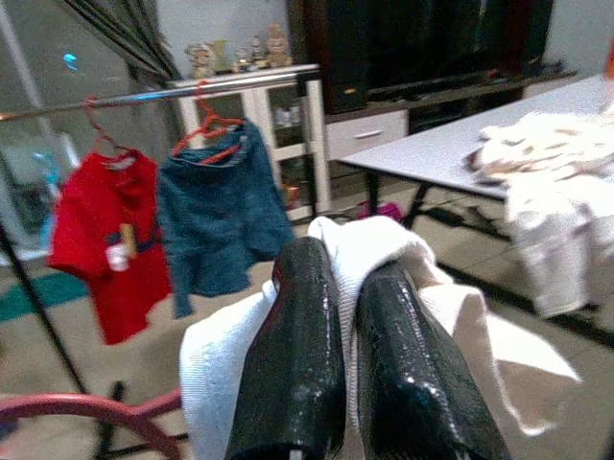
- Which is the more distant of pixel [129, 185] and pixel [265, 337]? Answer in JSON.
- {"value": "pixel [129, 185]"}
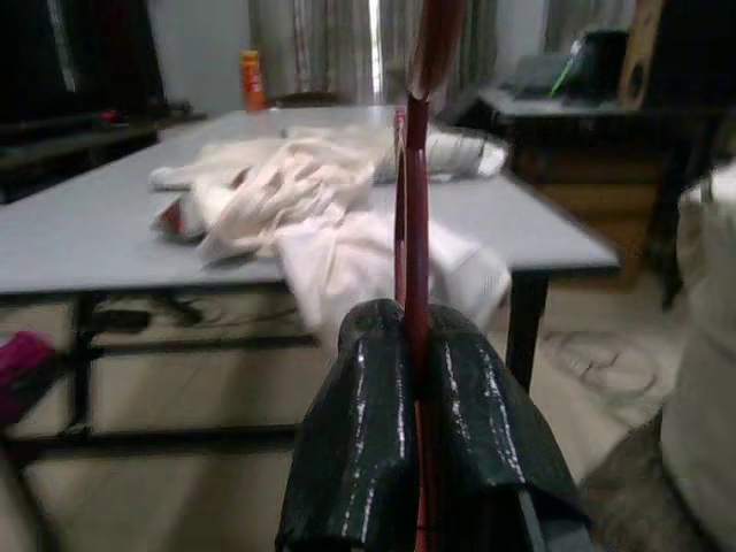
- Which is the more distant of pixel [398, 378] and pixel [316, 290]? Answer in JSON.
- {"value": "pixel [316, 290]"}
